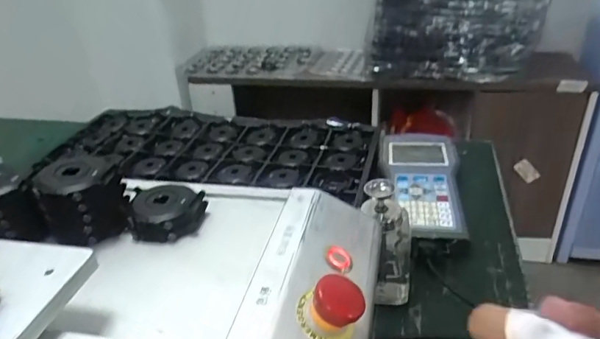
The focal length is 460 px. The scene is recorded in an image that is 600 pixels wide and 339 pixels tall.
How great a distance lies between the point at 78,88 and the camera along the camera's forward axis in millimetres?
1503

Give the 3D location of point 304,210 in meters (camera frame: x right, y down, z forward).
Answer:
(0.003, 0.029, 0.329)

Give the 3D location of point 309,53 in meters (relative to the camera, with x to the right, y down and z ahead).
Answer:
(0.034, -0.399, 1.569)

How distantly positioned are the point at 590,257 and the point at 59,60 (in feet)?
6.12

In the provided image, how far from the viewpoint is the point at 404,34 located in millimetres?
1399

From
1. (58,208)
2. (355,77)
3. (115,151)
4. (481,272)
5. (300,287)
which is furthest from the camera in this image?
(355,77)

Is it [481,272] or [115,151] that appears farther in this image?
[115,151]

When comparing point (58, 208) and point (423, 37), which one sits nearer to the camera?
point (58, 208)

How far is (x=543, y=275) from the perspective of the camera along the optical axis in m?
1.50

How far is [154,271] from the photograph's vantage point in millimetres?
292

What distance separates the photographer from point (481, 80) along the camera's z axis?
1395 mm

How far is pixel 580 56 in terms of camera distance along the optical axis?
1.86 meters

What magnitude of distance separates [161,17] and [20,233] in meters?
1.25

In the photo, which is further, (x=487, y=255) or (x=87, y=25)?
(x=87, y=25)

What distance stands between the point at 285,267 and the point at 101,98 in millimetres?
1448

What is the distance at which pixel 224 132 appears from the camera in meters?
0.74

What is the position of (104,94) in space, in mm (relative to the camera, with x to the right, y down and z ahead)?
(-655, -250, 1529)

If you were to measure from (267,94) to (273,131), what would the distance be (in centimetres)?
79.0

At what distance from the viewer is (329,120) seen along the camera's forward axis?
724 millimetres

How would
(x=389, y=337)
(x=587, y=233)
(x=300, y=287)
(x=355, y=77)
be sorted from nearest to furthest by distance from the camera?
(x=300, y=287), (x=389, y=337), (x=355, y=77), (x=587, y=233)

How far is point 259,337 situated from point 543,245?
1.56 metres

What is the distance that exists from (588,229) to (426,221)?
1.31m

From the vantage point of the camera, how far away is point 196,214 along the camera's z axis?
12.56 inches
